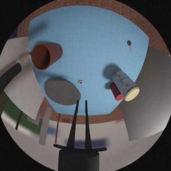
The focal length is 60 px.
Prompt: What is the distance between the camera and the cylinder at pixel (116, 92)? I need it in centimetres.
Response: 21 centimetres

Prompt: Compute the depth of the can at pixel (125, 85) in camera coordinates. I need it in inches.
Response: 6 inches

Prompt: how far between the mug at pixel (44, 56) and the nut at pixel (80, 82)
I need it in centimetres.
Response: 19 centimetres

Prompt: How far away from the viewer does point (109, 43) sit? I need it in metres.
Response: 0.14 metres

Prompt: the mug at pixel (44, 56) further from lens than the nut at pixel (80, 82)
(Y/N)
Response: N

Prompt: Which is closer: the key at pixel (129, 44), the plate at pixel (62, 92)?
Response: the key

